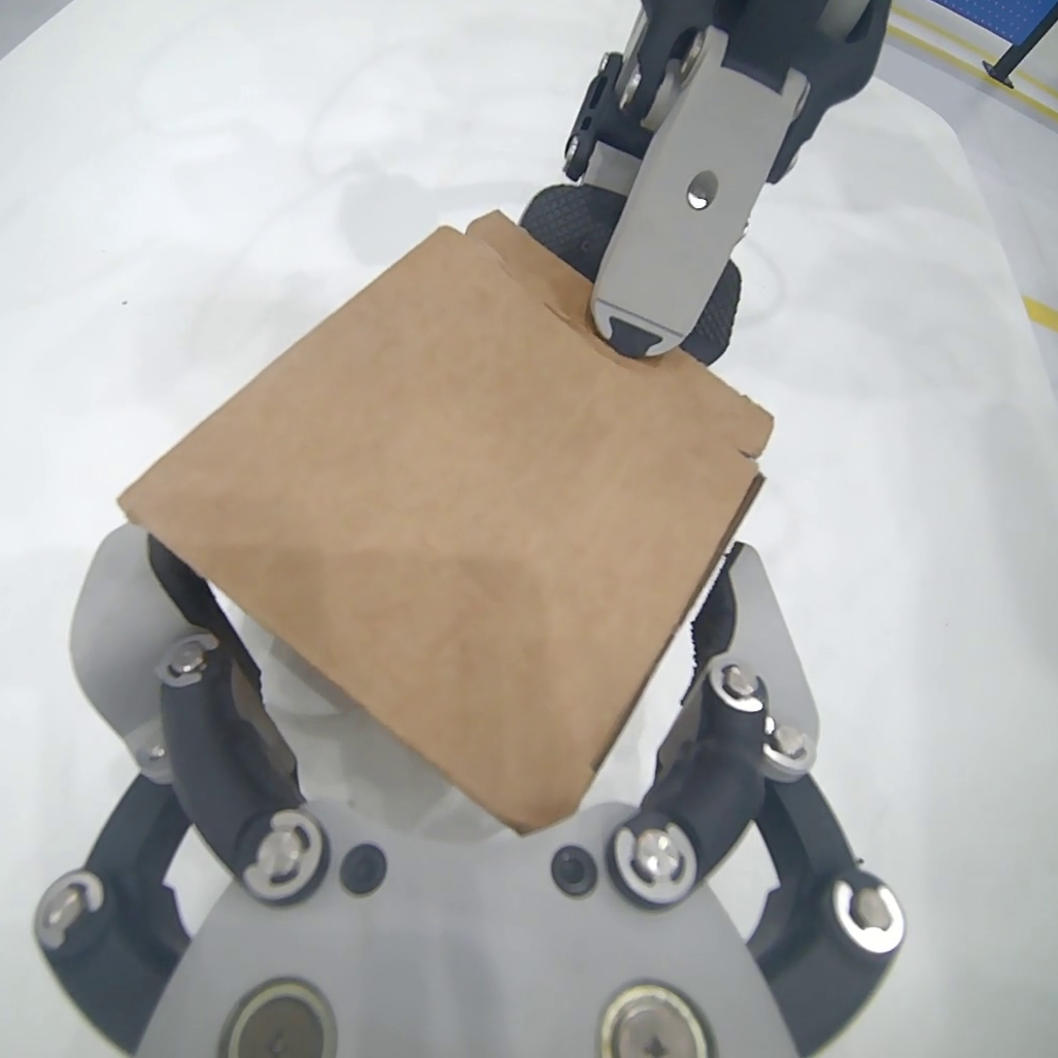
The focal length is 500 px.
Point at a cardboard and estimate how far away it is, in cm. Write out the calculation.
Position in the image: (479, 512)
Opposite edges: (298, 343), (666, 643)
Apparent span = √((666 − 298)² + (643 − 343)²) = 475 px
Actual span ≈ 8.8 cm
Distance = focal length × actual span / apparent span = 500 × 8.8 / 475 = 9.3 cm
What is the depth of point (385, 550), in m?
0.083
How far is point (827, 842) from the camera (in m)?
0.068
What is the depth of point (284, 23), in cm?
24.4
